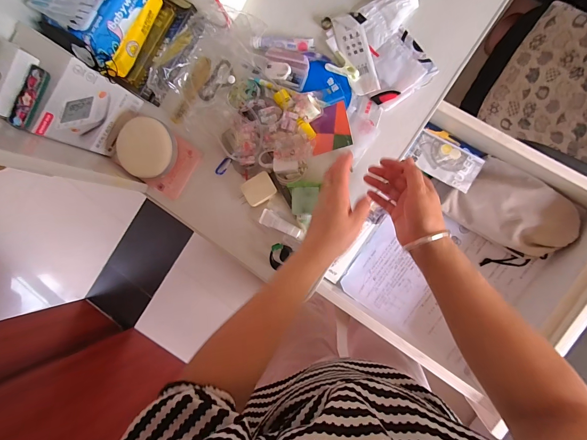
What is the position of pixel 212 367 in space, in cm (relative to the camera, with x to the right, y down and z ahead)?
(-8.8, 16.0, 32.5)

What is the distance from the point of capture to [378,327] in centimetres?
54.8

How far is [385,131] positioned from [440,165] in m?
0.15

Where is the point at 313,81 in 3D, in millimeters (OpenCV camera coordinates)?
(34, -242, 522)

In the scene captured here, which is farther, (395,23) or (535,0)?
(535,0)

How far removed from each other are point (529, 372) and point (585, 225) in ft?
1.34

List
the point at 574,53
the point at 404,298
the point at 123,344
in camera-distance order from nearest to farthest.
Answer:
the point at 404,298, the point at 574,53, the point at 123,344

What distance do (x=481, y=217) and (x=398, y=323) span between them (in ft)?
0.88

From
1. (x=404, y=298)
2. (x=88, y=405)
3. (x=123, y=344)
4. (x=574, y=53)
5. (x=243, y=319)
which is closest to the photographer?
(x=243, y=319)

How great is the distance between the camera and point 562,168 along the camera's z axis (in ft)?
1.68

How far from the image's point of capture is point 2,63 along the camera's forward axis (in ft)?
1.37

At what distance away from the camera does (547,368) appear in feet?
0.97

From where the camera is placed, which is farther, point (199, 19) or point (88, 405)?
point (88, 405)

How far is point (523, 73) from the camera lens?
810 millimetres

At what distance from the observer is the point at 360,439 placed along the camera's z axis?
0.22 meters

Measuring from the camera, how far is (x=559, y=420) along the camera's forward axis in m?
0.28

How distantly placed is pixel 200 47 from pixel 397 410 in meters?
0.63

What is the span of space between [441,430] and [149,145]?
558 mm

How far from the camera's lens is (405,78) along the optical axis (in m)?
0.50

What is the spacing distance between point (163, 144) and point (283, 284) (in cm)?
35.4

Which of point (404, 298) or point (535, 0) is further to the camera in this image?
point (535, 0)

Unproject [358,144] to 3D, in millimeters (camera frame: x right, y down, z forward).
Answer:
(112, -131, 518)

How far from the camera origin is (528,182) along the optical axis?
556 millimetres
